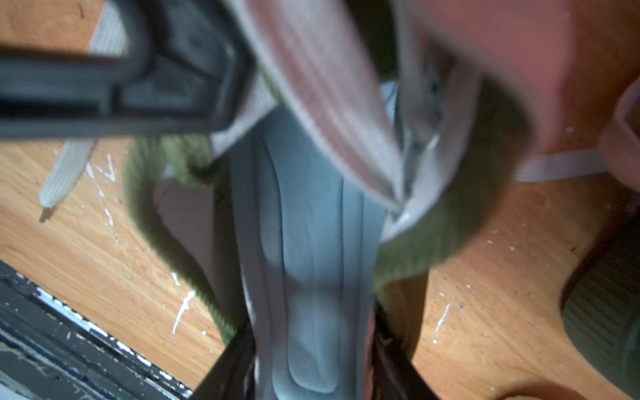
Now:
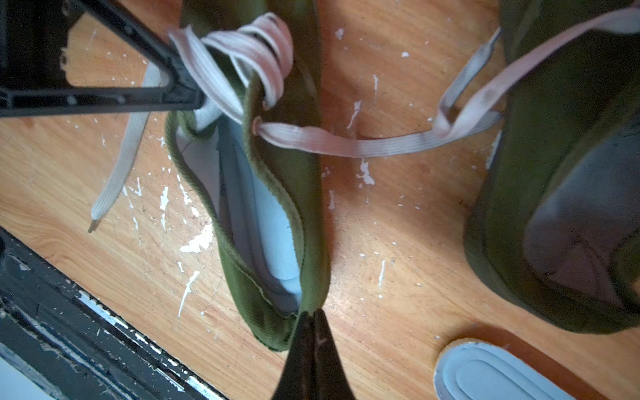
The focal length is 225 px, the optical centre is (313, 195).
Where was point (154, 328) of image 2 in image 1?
[142, 341]
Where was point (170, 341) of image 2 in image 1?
[162, 357]
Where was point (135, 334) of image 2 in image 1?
[117, 343]
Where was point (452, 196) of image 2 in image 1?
[564, 240]
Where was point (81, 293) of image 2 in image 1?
[40, 291]
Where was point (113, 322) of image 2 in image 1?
[87, 327]
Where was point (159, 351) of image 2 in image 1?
[148, 363]
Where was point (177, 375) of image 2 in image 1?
[172, 388]
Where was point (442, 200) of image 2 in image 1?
[548, 244]
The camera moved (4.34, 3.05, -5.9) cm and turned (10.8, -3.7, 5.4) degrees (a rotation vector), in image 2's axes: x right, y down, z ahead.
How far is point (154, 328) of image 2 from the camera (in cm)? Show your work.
In image 1: (142, 341)
Lens distortion: small, but non-square pixels can throw off triangulation
Estimated depth: about 22.1 cm
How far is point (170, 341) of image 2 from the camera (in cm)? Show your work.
In image 1: (162, 357)
Lens distortion: small, but non-square pixels can throw off triangulation
Estimated depth: about 21.9 cm
